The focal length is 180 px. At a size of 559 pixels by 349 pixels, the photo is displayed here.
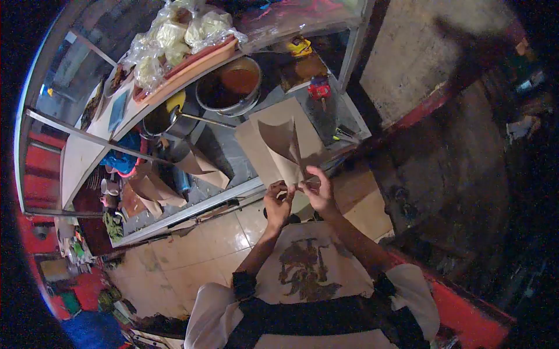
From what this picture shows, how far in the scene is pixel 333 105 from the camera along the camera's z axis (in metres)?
0.617

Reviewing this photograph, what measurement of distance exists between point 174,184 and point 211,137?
23.9 cm

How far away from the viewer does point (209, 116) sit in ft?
2.136

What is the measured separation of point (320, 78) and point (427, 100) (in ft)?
1.337

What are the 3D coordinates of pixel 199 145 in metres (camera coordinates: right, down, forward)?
(-0.336, -0.089, 0.626)

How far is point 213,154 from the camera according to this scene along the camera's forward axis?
2.017ft

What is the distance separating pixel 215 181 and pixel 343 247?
0.467 m

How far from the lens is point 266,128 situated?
441mm

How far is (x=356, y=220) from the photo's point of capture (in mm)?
1446

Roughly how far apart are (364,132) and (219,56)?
529 mm

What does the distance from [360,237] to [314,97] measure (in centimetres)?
50.4

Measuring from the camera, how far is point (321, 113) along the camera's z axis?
0.616 meters

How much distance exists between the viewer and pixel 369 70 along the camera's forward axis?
23.13 inches

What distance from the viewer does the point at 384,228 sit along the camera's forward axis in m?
1.465

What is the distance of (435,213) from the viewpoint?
1177mm

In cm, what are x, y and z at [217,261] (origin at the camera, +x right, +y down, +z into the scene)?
(-67.9, 90.5, 149.7)

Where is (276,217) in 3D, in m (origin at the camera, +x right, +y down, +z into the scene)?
(-0.026, 0.118, 0.421)
